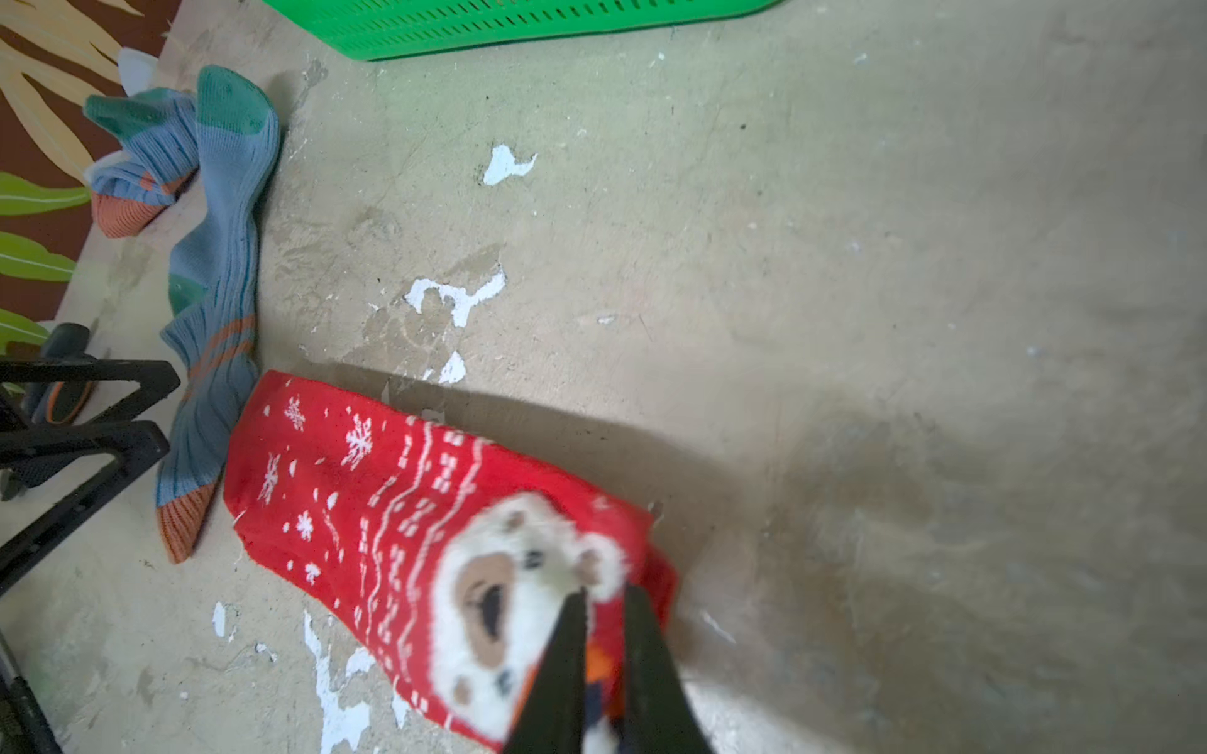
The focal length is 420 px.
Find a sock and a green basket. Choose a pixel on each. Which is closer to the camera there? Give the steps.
Sock: pixel (215, 255), depth ≈ 30.1 cm
Green basket: pixel (371, 29), depth ≈ 23.7 cm
Comparison: 23.7 < 30.1
Closer: green basket
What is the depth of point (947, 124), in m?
0.131
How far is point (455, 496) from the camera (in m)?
0.144
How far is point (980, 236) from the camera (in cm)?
12.2
